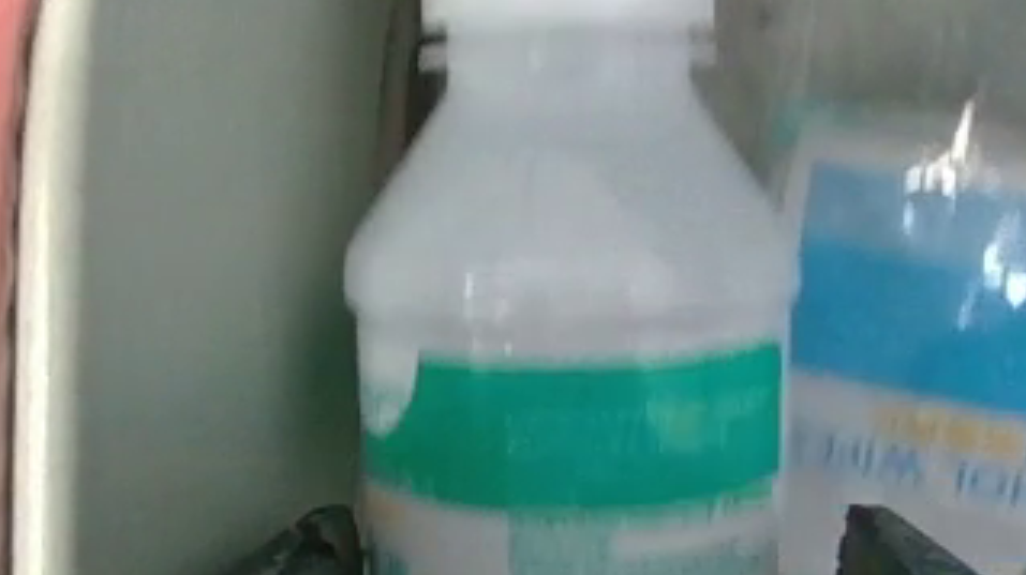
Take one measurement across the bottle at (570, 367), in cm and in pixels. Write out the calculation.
Real span ~ 4.0 cm
Endpoints: (361, 367), (783, 367)
Span in pixels = 783 - 361 = 422 px
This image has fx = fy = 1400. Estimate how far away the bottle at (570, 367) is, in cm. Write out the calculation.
Depth = focal length * real span / span in pixels = 1400 * 4.0 / 422 = 13.3 cm
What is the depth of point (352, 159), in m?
0.144
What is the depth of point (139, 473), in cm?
11.8
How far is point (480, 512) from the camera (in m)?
0.127
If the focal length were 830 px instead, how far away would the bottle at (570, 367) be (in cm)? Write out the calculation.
Depth = focal length * real span / span in pixels = 830 * 4.0 / 422 = 7.9 cm
